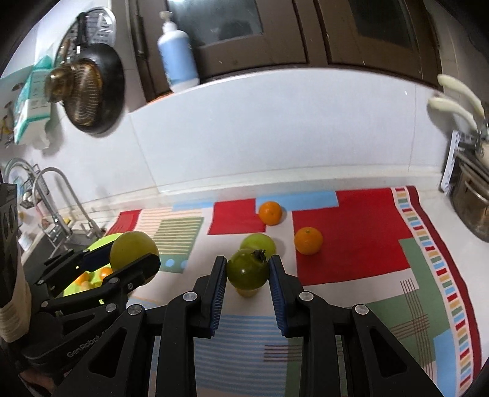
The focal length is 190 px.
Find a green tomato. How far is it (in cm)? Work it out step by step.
Location: (257, 240)
Edge pixels: (245, 238), (276, 251)
Span in pixels = √((276 − 245)² + (251 − 238)²) = 34 px
True span ≈ 4.4 cm
Distance = focal length × true span ÷ span in pixels = 190 × 4.4 ÷ 34 = 24.6 cm
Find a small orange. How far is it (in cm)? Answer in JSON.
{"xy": [308, 239], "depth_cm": 24.5}
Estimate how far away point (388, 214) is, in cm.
27.5
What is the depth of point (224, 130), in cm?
31.8
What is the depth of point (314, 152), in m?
0.324
